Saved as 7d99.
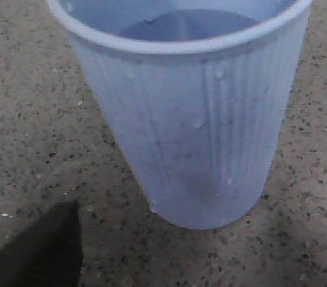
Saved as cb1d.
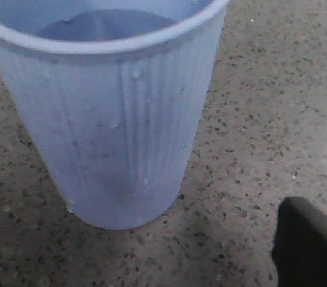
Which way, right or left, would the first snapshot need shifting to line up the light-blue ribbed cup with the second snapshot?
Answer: left
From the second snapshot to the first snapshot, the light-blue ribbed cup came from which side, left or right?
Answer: left
